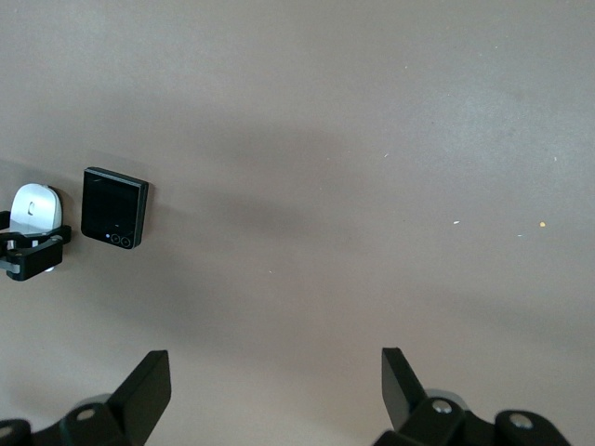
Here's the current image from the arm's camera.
[request] How much distance separates the camera from the mouse?
A. 77 cm
B. 43 cm
[reply] B
[request] In the left-right direction, how far is the phone from the fingers?
A. right 20 cm
B. left 20 cm
[reply] B
[request] How much should the hand move up or down, in its own frame, to line up with the mouse?
A. down 5 cm
B. up 5 cm
[reply] B
[request] Identify whether the mouse is left or right of the gripper in the image.
A. left
B. right
[reply] A
[request] For pointing straight at the phone, is the needed shift up or down in the camera frame?
A. down
B. up
[reply] B
[request] From this vantage point, how far off is the phone?
A. 27 cm
B. 62 cm
C. 41 cm
D. 95 cm
[reply] C
